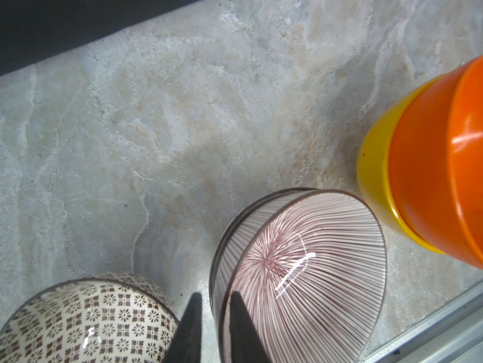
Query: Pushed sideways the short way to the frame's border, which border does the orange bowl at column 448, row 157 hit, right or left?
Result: right
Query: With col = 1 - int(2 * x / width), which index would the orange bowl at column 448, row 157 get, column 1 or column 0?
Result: column 0
